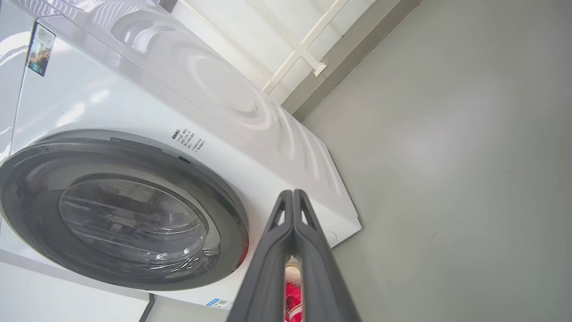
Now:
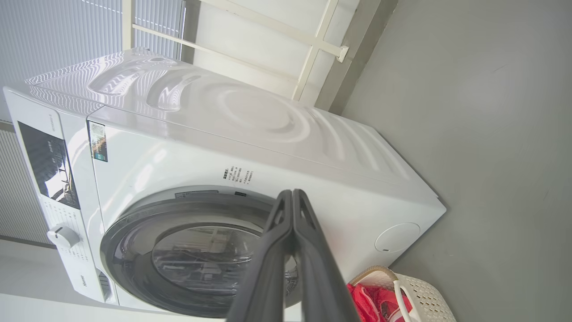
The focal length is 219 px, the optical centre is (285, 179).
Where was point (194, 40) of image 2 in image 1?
out of view
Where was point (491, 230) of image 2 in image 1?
[389, 252]
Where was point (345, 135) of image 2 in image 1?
[300, 141]
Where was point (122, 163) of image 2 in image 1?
[61, 84]
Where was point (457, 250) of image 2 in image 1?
[360, 263]
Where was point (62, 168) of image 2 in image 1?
out of view
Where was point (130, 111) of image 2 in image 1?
[89, 32]
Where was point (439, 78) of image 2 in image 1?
[387, 120]
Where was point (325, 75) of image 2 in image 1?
[298, 82]
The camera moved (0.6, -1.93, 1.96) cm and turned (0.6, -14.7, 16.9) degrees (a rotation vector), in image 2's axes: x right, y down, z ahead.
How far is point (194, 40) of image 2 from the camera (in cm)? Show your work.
Match in image 1: out of view, so can't triangulate
Estimated depth ≈ 105.5 cm
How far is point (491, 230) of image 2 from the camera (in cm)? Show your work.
Match in image 1: (389, 252)
Lens distortion: too large to triangulate
Estimated depth ≈ 40.7 cm
